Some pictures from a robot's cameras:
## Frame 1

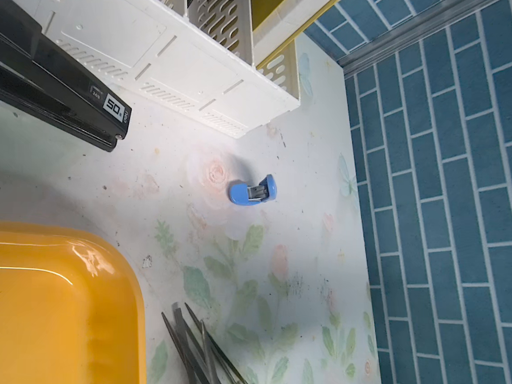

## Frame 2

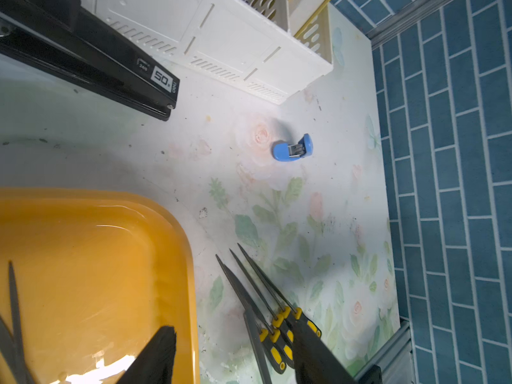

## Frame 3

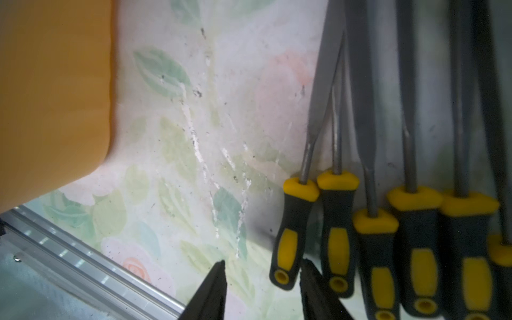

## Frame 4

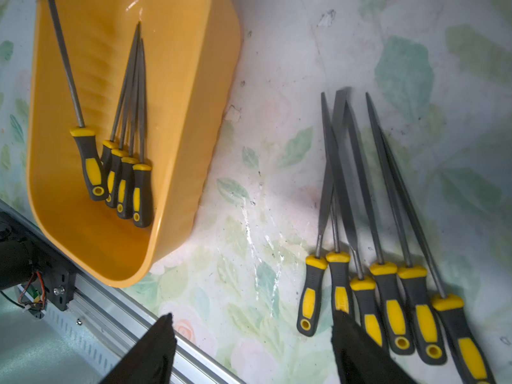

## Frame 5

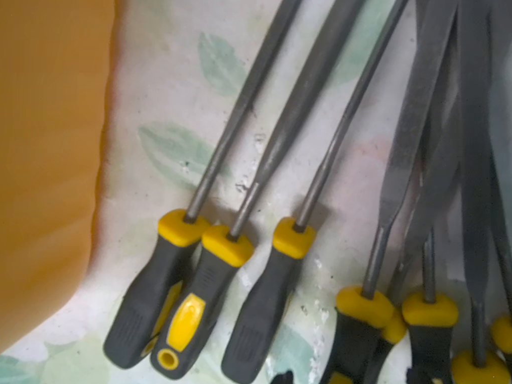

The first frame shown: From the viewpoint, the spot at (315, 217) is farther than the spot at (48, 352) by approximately 0.380 metres.
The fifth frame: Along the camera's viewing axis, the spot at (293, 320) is 0.126 metres out.
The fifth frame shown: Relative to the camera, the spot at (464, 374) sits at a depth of 0.095 metres.
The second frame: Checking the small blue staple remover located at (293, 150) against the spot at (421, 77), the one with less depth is the small blue staple remover located at (293, 150).
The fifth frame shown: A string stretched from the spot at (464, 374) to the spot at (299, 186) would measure 0.076 metres.
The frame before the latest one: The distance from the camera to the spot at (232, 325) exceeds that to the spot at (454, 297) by 0.063 metres.
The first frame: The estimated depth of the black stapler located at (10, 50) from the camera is 0.160 metres.
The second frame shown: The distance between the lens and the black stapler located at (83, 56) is 0.151 metres.
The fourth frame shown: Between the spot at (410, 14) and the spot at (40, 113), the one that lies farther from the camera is the spot at (40, 113).
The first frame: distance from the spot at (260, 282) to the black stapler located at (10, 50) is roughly 0.337 metres
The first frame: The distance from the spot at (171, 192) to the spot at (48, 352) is 0.175 metres.
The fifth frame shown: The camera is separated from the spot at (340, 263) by 0.113 metres.
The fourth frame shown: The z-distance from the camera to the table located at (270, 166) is 0.185 metres.
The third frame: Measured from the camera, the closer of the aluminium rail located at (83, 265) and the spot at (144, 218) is the spot at (144, 218).
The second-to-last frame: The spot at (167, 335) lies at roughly 0.085 metres from the camera.
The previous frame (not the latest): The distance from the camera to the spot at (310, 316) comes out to 0.170 metres.
